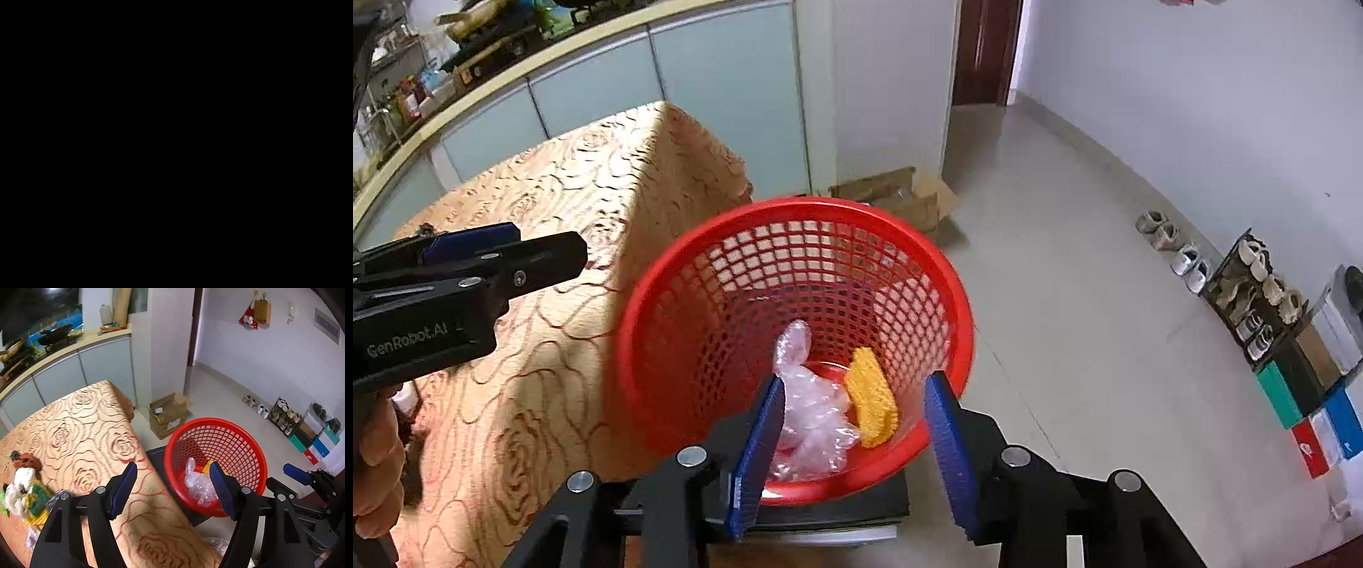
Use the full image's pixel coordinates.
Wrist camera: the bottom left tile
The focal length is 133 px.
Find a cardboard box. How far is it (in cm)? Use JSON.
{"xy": [170, 415], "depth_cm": 97.0}
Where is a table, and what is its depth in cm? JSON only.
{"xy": [86, 428], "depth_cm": 23.9}
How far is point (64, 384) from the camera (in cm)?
63.4
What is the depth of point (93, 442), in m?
0.220
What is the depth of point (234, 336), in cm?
133.4
